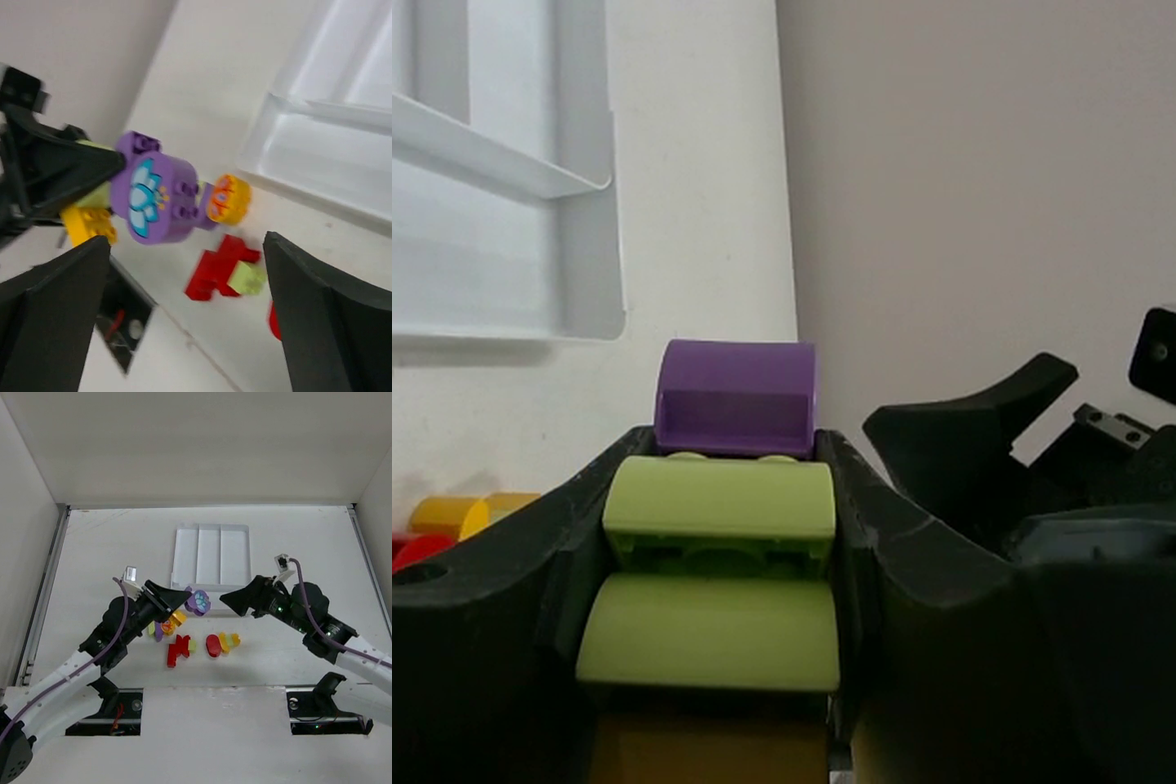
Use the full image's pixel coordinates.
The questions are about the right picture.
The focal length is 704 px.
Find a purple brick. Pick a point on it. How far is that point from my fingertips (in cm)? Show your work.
Where the fingertips would meet: at (746, 442), depth: about 14.9 cm
Purple brick: at (735, 395), depth: about 14.2 cm
Ahead = object depth - fingertip depth = 14.2 - 14.9 = -0.7 cm
Right of the fingertips: about -0.2 cm
Down from the fingertips: about -1.0 cm
Straight-line distance = sqrt(ahead^2 + right^2 + down^2) = sqrt((-0.7)^2 + (-0.2)^2 + (-1.0)^2) = 1.2 cm
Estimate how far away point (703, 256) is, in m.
0.588
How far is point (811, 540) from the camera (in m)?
0.097
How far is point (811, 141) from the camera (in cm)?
84.1
